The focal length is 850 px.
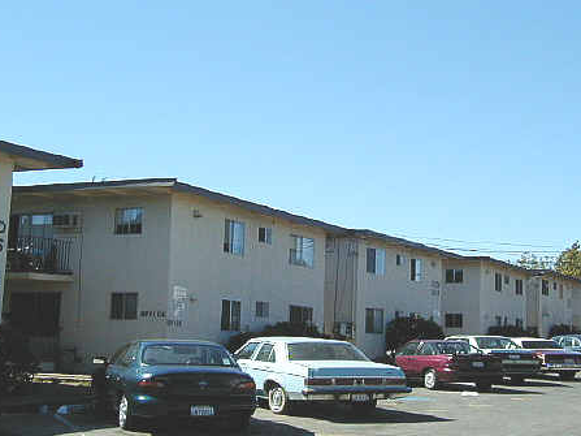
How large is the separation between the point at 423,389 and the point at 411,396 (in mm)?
2405

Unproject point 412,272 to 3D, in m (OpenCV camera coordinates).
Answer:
(5.48, 2.45, 37.95)

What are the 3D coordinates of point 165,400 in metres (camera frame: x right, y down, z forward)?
(-1.76, 2.57, 12.02)

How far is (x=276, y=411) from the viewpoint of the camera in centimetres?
1526

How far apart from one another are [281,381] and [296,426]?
5.30 ft

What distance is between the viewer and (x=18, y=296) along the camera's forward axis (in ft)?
85.7

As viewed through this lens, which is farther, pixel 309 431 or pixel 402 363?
pixel 402 363

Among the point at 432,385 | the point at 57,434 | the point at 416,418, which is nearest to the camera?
the point at 57,434

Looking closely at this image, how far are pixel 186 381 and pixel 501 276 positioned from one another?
3909 centimetres

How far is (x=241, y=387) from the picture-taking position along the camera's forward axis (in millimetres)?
12545

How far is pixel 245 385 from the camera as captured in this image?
1260cm

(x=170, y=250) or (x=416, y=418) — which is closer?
(x=416, y=418)

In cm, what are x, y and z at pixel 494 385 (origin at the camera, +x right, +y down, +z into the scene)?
(592, 487, 2449)

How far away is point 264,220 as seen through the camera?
28.0 metres

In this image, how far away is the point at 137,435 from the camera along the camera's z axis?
40.2ft

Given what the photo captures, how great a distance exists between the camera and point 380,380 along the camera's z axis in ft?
49.0

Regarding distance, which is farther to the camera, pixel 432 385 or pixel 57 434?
pixel 432 385

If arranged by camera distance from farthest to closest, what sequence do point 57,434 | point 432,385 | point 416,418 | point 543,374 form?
point 543,374 > point 432,385 > point 416,418 > point 57,434

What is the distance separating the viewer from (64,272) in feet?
83.0

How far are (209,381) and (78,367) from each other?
44.2 feet

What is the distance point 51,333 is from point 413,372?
10792 mm

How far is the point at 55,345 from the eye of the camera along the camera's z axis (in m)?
25.2

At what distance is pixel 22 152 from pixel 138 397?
853cm
